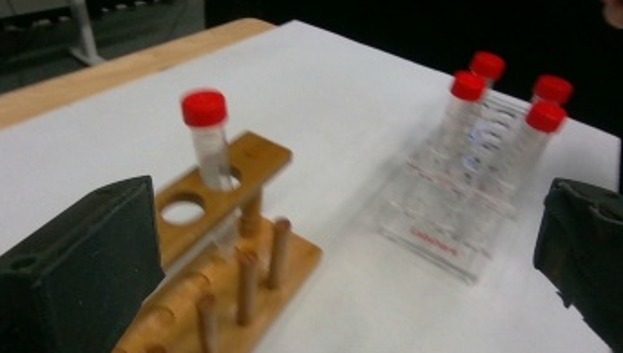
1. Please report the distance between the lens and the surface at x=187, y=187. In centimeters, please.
20.4 cm
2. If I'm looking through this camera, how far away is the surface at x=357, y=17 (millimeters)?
1157 mm
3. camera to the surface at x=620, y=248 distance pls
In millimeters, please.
66 mm
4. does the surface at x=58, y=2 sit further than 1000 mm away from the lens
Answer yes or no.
Yes
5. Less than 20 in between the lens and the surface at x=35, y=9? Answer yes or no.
No
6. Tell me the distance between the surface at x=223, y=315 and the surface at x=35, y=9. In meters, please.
1.771 m
